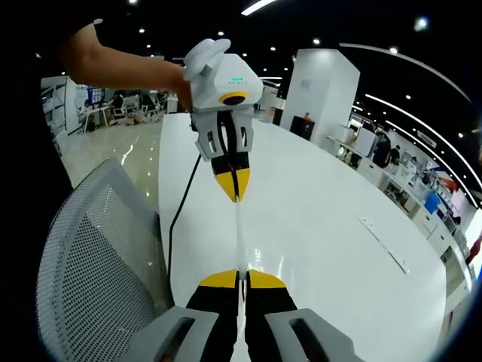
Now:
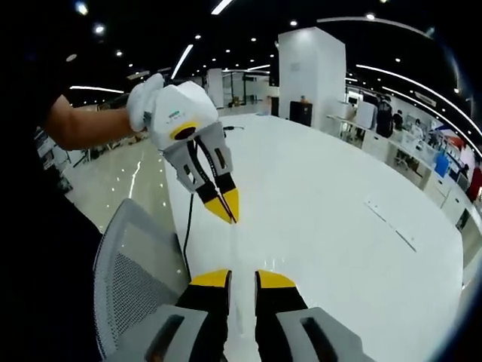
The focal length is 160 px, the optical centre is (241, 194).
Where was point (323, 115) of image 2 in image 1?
[323, 135]
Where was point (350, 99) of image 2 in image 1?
[351, 126]
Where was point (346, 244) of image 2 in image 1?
[343, 257]
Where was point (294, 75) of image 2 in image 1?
[303, 91]
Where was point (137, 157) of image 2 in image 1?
[131, 140]
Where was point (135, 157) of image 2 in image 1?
[129, 139]
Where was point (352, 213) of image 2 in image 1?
[349, 228]
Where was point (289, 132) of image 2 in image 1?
[291, 142]
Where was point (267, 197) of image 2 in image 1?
[265, 196]
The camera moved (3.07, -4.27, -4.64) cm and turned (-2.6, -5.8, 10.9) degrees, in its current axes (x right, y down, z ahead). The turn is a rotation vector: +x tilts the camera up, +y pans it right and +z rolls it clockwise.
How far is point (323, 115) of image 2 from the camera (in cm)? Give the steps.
Same point in image 1: (323, 135)
Lens distortion: too large to triangulate
Depth by eye ≈ 222.4 cm
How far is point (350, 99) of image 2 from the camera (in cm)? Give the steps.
Same point in image 1: (351, 126)
Lens distortion: too large to triangulate
Depth by eye ≈ 334.7 cm
